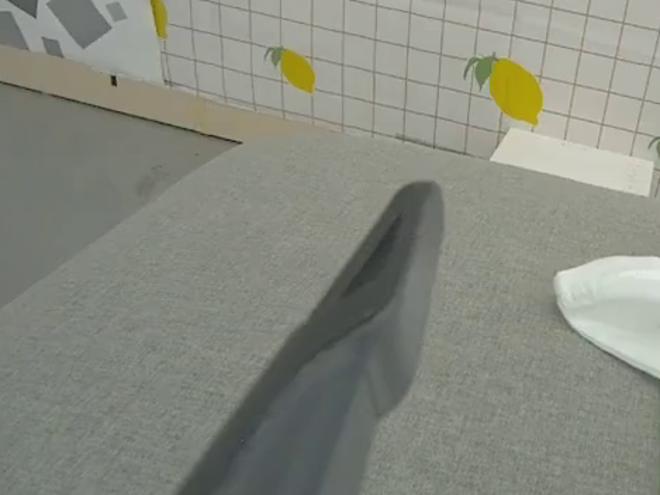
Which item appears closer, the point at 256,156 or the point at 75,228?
the point at 256,156

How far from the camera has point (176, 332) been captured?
35.1 centimetres

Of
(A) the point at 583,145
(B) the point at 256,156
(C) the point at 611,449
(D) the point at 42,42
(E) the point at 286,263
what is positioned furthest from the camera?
(D) the point at 42,42

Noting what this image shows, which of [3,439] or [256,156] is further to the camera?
[256,156]

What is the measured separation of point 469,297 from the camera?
13.84 inches

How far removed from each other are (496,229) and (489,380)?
11.9 centimetres

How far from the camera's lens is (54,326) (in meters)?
0.36

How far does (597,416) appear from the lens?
0.28 metres

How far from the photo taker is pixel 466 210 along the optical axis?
421 millimetres

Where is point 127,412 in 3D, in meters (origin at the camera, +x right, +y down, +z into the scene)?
(-0.075, 0.063, 0.315)

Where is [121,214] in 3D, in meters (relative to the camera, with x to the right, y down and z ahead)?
(-0.269, -0.051, 1.057)

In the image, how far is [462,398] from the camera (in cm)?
30.1

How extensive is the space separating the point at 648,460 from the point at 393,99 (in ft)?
2.69

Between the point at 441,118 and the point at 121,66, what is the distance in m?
0.53

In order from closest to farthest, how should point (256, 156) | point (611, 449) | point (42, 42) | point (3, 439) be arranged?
point (611, 449), point (3, 439), point (256, 156), point (42, 42)

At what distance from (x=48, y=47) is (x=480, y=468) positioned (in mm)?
1185

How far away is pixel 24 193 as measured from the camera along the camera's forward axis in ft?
3.62

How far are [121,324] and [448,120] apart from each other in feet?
2.38

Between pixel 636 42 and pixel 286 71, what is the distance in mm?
523

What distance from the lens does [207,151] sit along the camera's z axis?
1.18 meters

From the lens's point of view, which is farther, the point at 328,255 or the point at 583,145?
the point at 583,145

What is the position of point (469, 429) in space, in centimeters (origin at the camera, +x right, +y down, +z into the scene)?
(5.5, 7.3, 28.7)

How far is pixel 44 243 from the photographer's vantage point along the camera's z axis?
40.16 inches
